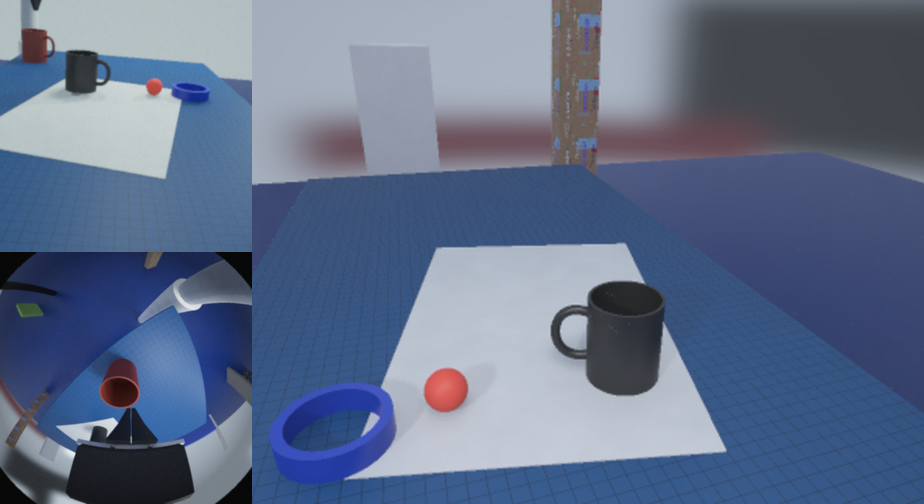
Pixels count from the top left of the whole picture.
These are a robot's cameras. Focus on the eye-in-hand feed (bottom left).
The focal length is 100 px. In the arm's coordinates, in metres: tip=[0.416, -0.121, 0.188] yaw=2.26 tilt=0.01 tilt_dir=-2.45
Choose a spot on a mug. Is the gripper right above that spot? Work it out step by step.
Mug: pixel (120, 387)
Where the gripper would land: (130, 366)
Gap right in the image ≈ -0.026 m
Gap up in the image ≈ -0.052 m
Image right, in the arm's axes = (cos(yaw), sin(yaw)) = (cos(2.26), sin(2.26)) = (-0.636, 0.772)
Image up, in the arm's axes = (-sin(yaw), cos(yaw)) = (-0.772, -0.636)
Move = gap right × image right + gap up × image up = -0.026 × (-0.636, 0.772) + (-0.052) × (-0.772, -0.636) = (0.057, 0.013) m
Goal = tip + move = (0.416, -0.121) + (0.057, 0.013) = (0.473, -0.108) m
Distance to move = √(0.057² + 0.013²) = 0.058 m
Lined up (within 0.02 m)? 0.058 ≥ 0.02, so no
